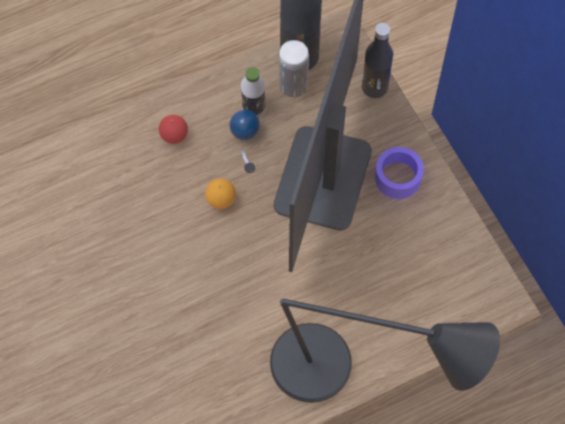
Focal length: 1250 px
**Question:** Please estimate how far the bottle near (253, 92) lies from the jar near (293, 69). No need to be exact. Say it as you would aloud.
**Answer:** Ten centimetres

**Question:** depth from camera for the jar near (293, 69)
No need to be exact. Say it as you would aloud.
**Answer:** Two hundred sixty-five centimetres

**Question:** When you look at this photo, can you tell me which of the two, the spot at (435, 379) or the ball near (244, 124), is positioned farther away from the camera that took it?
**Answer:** The spot at (435, 379)

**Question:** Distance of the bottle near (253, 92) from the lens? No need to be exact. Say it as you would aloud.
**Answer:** Two hundred sixty-four centimetres

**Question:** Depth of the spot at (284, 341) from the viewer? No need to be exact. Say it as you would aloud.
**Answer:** Two hundred fifty centimetres

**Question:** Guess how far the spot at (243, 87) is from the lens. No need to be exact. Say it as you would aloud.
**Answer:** Two hundred sixty-four centimetres

